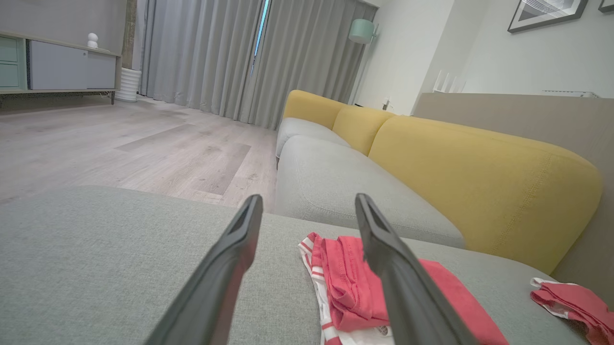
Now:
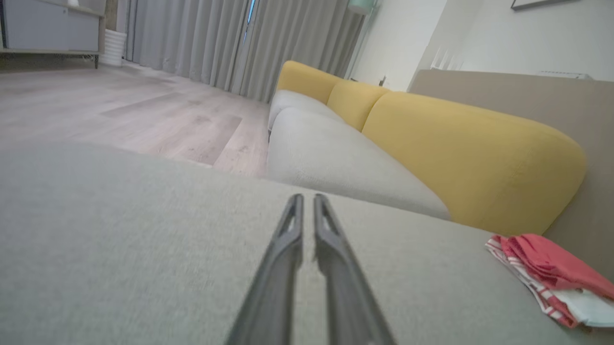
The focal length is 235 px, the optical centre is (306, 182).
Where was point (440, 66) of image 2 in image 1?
[442, 89]
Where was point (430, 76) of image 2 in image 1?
[432, 99]
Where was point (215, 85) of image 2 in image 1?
[224, 115]
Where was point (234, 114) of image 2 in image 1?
[243, 142]
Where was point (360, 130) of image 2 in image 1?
[367, 154]
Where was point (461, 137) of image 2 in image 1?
[470, 161]
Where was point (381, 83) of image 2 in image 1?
[384, 107]
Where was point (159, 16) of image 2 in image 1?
[171, 54]
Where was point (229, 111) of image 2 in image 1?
[237, 140]
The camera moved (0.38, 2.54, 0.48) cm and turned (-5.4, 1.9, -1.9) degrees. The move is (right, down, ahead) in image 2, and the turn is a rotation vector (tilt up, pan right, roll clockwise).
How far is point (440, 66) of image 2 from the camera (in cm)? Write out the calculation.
Match in image 1: (442, 89)
Lens distortion: small
With the camera's turn undone = (442, 89) rotated by (5.4, -1.9, 1.9) degrees = (441, 69)
Parallax in y = 69 - 66 = 3 px, too small to triangulate
Depth: about 168.8 cm
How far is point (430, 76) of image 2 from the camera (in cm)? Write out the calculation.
Match in image 1: (432, 99)
Lens distortion: small
With the camera's turn undone = (432, 99) rotated by (5.4, -1.9, 1.9) degrees = (430, 79)
Parallax in y = 79 - 76 = 3 px, too small to triangulate
Depth: about 161.4 cm
